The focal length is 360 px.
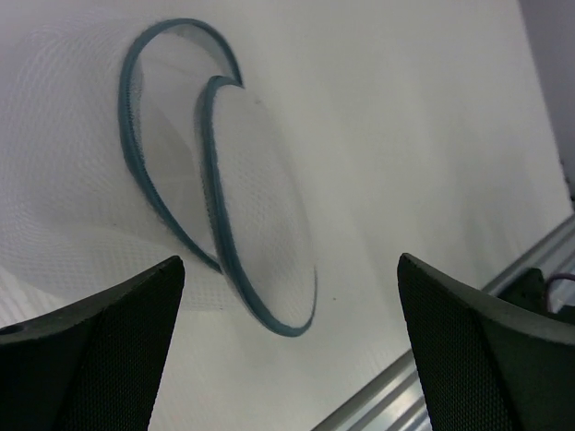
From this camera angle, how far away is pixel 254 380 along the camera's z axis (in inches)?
11.39

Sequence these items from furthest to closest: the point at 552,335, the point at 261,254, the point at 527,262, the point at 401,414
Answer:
the point at 527,262 → the point at 401,414 → the point at 261,254 → the point at 552,335

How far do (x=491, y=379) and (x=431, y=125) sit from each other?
13.95 inches

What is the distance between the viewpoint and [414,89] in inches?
14.90

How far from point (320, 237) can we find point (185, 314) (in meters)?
0.13

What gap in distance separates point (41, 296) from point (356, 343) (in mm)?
255

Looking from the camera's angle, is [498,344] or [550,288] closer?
[498,344]

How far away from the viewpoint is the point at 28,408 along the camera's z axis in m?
0.06

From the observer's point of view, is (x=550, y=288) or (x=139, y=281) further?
(x=550, y=288)

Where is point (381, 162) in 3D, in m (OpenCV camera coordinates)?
(0.093, -0.052, 0.355)

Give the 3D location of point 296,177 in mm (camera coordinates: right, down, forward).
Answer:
(8, -32, 312)

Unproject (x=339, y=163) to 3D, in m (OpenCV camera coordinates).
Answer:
(0.047, -0.047, 0.332)

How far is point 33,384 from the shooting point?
0.06 meters

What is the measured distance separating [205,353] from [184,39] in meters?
0.24

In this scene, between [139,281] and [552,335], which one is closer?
[552,335]

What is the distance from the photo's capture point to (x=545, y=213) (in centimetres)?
48.6

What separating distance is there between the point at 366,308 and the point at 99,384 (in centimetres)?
28.9

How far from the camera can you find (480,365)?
83mm

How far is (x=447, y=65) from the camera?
40.3 cm

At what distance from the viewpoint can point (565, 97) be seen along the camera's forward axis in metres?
0.52

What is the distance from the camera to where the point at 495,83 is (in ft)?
1.45

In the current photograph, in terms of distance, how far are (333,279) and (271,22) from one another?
0.23m

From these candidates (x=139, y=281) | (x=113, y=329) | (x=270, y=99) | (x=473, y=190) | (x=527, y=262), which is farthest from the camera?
(x=527, y=262)
